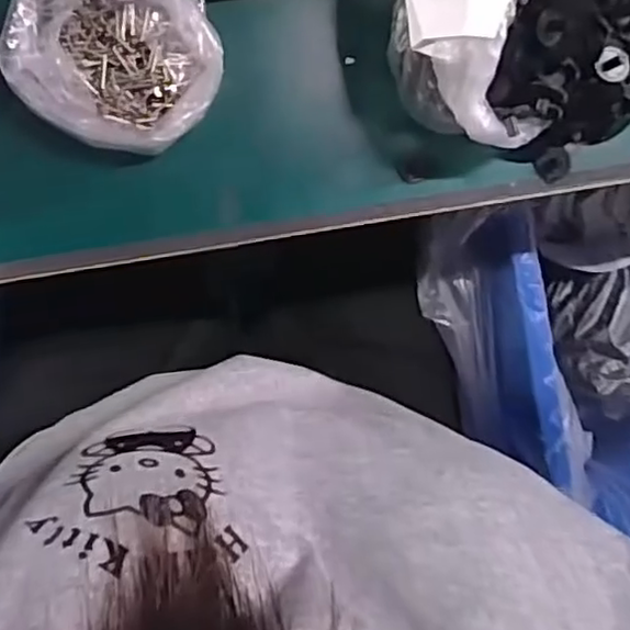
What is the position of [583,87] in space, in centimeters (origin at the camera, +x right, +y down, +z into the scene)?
(15.0, -12.9, 39.2)

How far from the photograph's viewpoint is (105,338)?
1.871 ft

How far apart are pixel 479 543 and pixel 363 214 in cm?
17.9

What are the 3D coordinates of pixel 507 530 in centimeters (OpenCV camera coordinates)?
(7.5, 8.3, 30.9)

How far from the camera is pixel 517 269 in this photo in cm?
58.4

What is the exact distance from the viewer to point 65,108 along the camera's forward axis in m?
0.350

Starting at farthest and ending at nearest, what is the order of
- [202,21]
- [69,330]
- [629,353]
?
1. [629,353]
2. [69,330]
3. [202,21]

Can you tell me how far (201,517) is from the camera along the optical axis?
28.9cm

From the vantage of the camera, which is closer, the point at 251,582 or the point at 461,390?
the point at 251,582

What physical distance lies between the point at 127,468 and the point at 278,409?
3.99 inches

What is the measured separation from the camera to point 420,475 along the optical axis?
33.3cm

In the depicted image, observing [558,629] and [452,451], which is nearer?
[558,629]

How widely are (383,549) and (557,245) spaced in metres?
0.537

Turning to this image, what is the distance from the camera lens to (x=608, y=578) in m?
0.299

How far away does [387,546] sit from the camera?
310mm

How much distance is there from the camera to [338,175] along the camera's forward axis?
0.398m

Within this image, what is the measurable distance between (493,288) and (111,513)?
0.421 meters

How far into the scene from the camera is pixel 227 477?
1.037 feet

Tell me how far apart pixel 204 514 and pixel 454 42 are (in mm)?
235

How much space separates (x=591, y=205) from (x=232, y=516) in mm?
642

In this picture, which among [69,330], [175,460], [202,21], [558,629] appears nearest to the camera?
[558,629]

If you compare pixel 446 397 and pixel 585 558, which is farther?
pixel 446 397

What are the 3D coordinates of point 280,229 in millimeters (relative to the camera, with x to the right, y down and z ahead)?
(-20, -50, 397)
